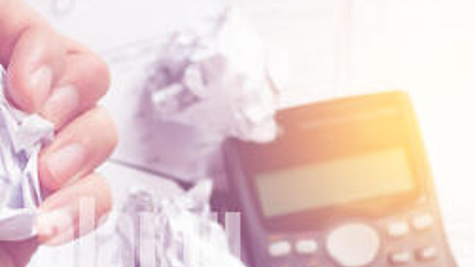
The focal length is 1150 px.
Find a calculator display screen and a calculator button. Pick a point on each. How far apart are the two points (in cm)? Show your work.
Calculator display screen: pixel (335, 182), depth ≈ 45.0 cm
Calculator button: pixel (354, 245), depth ≈ 44.8 cm
Gap in the image plane ≈ 2.5 cm
Depth gap = 45.0 - 44.8 = 0.2 cm
Distance = √(gap in the image plane² + depth gap²) = √(2.5² + 0.2²) = 2.5 cm
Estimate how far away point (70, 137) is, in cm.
40.4
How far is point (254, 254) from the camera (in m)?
0.45
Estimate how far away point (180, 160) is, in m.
0.46
